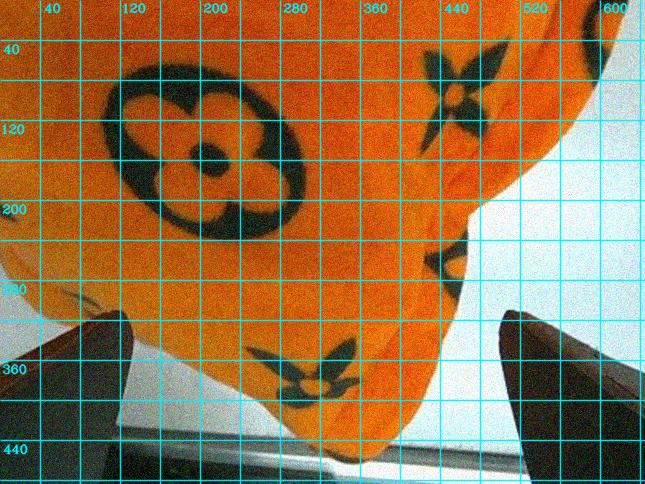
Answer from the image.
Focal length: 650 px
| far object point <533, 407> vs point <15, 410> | point <533, 407> |
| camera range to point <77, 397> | 11.8 cm |
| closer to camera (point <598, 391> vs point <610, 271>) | point <598, 391> |
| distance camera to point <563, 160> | 36.8 cm |
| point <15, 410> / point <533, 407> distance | 9.5 cm |
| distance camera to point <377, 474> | 39.6 cm |
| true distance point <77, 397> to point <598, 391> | 9.0 cm |
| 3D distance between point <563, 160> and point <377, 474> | 21.7 cm |
